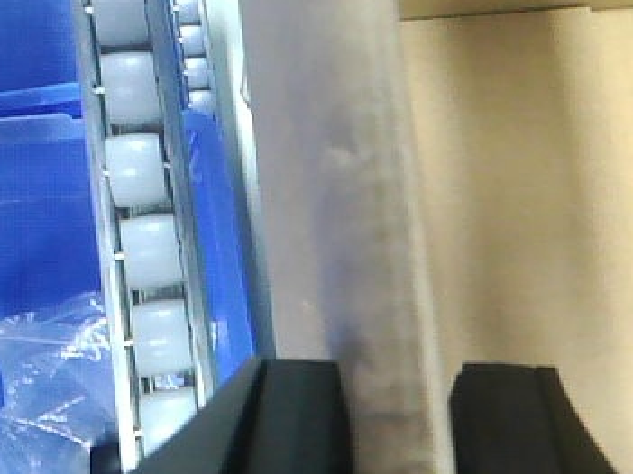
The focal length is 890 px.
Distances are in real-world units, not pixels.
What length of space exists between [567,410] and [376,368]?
2.4 centimetres

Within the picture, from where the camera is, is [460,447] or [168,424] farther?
[168,424]

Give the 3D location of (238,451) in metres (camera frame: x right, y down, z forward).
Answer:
(-0.008, 0.022, 0.093)

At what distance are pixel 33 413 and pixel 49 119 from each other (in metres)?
0.270

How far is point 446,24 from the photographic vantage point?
358mm

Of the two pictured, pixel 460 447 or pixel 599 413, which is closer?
pixel 460 447

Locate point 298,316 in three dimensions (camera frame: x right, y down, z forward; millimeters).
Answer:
(-3, 12, 136)

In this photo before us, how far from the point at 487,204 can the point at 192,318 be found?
12.8 centimetres

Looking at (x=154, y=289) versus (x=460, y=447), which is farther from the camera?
(x=154, y=289)

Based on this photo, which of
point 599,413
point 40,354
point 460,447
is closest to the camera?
point 460,447

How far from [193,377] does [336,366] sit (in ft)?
0.898

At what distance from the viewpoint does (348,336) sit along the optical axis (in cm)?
10.1

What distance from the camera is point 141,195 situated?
1.225ft

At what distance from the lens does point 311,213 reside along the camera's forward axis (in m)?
0.105

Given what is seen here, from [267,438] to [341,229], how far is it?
24mm

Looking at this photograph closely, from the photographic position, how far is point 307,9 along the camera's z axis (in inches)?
4.09

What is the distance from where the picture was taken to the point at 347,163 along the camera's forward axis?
0.097 meters

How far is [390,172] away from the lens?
3.72 inches

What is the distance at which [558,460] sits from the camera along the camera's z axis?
0.299 feet

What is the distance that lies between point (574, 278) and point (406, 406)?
0.844 feet

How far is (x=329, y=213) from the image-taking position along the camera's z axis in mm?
100

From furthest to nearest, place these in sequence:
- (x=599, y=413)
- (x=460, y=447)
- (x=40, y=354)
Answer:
1. (x=40, y=354)
2. (x=599, y=413)
3. (x=460, y=447)

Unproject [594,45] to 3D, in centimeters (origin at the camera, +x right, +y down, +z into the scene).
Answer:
(11.4, -7.9, 36.1)
